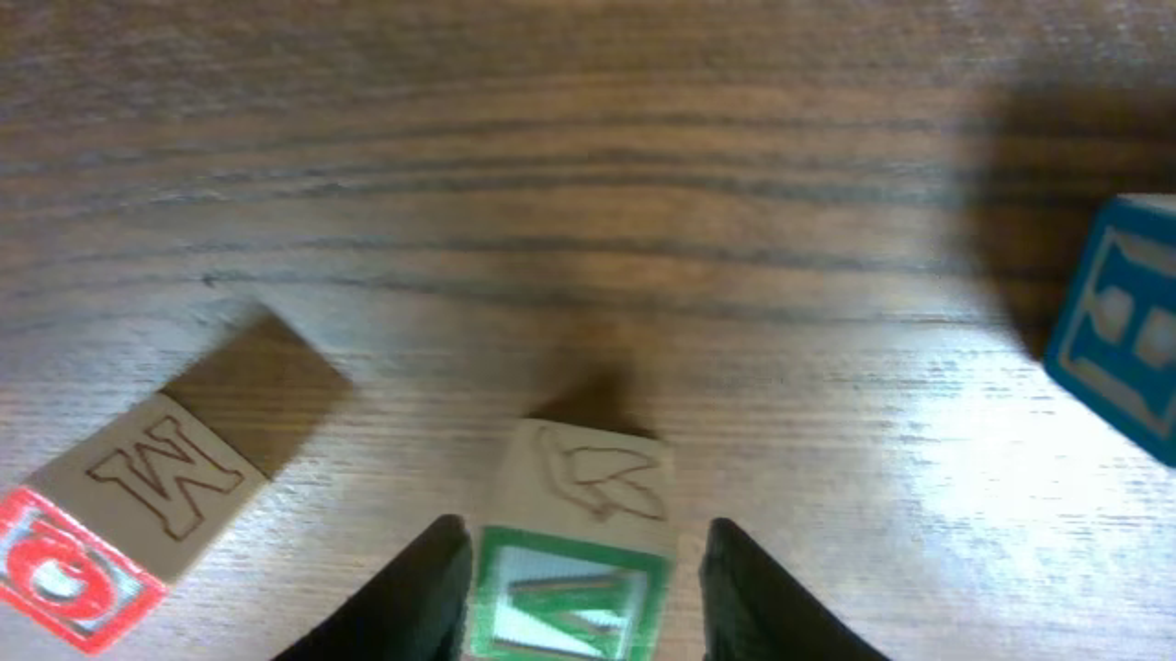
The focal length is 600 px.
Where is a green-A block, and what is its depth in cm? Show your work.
Position in the image: (570, 599)
Endpoints: (476, 589), (659, 619)
Size in pixels = sqrt((659 - 476)^2 + (619 - 589)^2) = 185 px
Real size ≈ 2.7 cm
Distance from the camera = focal length * real size / size in pixels = 600 * 2.7 / 185 = 8.8 cm
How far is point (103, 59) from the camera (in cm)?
9.7
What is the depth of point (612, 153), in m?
0.096
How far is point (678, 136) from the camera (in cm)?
9.4
